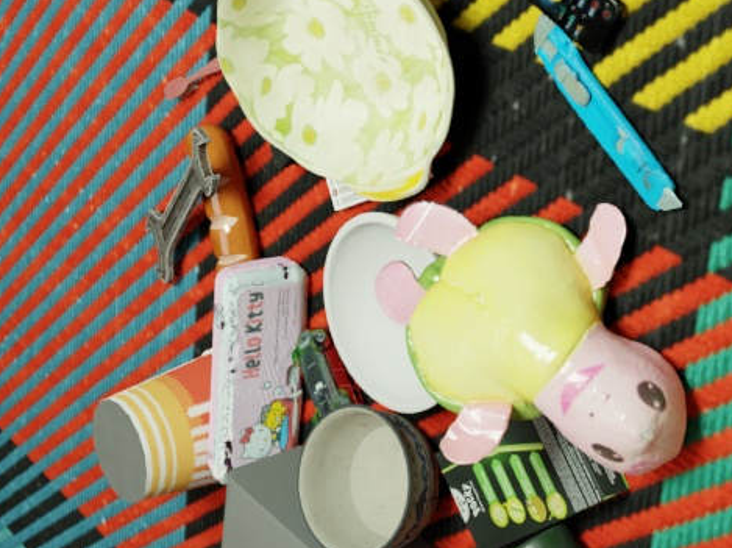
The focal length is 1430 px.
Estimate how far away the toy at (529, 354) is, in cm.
92.3
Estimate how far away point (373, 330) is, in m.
1.035
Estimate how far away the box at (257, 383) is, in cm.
120.2
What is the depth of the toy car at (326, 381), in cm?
115.9
